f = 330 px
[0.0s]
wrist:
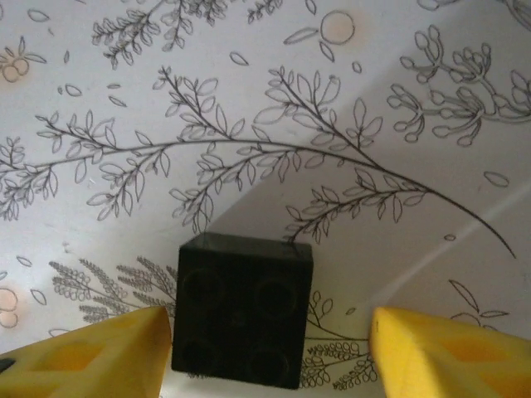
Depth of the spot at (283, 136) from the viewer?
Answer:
90 mm.
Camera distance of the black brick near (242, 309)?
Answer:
77 mm.
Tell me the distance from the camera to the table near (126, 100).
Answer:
94 mm.
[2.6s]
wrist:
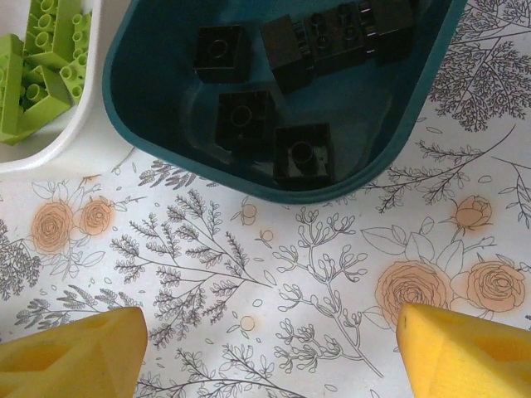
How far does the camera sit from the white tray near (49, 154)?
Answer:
177 mm.
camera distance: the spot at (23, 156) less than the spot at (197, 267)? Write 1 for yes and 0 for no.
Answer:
0
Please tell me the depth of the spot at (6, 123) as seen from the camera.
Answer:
228 mm.
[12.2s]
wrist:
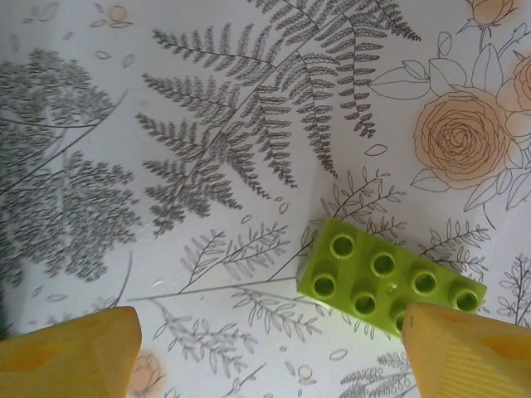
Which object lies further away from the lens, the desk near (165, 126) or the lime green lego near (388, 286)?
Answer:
The desk.
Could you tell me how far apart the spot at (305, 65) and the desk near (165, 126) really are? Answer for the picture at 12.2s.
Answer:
66 mm.
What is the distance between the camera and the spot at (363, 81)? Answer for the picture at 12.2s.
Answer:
138 mm.
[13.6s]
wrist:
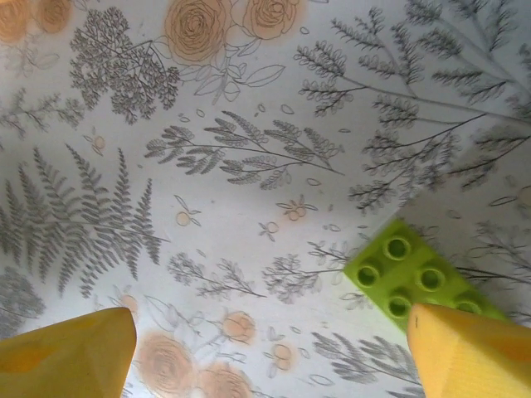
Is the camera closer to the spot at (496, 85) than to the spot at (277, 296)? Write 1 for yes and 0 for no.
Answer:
1
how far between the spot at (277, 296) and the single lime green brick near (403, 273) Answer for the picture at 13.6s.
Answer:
61 mm.
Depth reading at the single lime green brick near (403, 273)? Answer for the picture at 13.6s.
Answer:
138 mm.
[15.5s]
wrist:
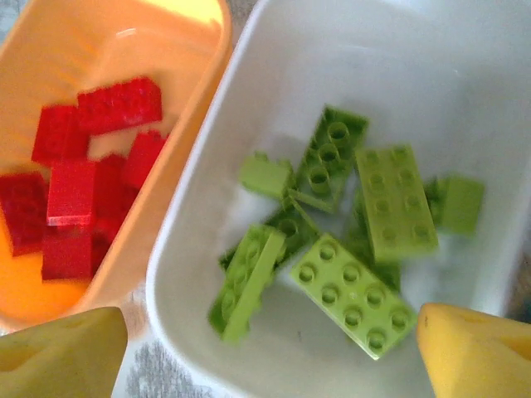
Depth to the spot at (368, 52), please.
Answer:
233 mm.
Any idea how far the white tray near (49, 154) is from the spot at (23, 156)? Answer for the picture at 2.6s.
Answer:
117 mm.
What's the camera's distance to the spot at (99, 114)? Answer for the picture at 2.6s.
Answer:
187 mm.
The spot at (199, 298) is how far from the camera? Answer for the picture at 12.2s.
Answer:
143 mm.
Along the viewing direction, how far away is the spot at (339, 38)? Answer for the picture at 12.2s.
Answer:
138 mm.
